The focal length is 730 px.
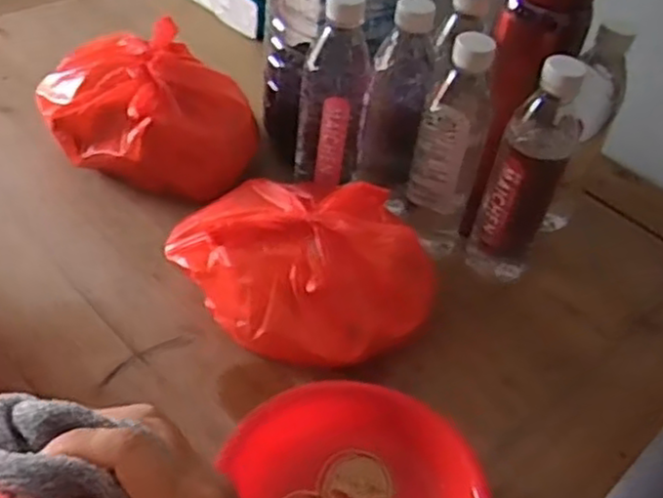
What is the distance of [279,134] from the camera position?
0.771m

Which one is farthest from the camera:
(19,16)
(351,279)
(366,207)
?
(19,16)

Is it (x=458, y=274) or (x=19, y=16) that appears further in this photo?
(x=19, y=16)

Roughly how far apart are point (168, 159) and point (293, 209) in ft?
0.544

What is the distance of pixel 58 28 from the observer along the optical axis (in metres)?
0.920

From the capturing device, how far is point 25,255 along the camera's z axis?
664mm

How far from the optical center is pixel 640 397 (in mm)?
596

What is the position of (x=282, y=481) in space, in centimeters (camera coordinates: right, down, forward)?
(-3.5, 16.8, 52.4)

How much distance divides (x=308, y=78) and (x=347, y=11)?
0.081 meters

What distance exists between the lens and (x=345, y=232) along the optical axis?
0.592 m

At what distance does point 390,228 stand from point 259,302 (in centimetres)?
12.2

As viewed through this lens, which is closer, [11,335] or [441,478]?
[441,478]

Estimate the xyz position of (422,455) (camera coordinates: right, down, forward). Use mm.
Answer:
(68, 154, 543)

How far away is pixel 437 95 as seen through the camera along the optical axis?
0.609 meters

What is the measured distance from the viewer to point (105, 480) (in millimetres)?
279

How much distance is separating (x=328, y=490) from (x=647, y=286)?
46.3 centimetres

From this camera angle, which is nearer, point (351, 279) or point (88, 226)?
point (351, 279)

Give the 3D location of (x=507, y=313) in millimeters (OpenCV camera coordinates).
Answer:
(164, 61, 680)

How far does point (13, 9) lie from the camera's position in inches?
37.49

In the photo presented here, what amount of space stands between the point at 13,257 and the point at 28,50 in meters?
0.343

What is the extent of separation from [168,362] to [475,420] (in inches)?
10.17

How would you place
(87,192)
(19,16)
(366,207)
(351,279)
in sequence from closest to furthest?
(351,279) → (366,207) → (87,192) → (19,16)

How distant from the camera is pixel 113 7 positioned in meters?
1.004
